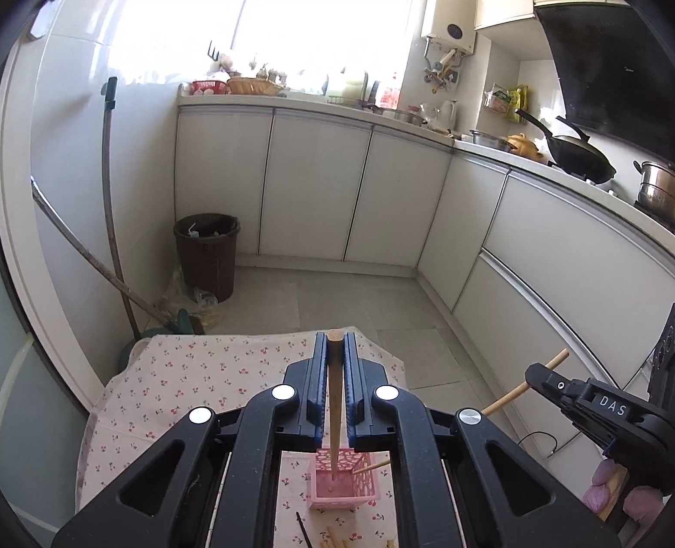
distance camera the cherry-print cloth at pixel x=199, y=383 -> 39.9 cm or so.
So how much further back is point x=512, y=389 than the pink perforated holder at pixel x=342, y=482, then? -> About 38.9 cm further away.
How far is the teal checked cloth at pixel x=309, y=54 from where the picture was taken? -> This photo doesn't show any teal checked cloth.
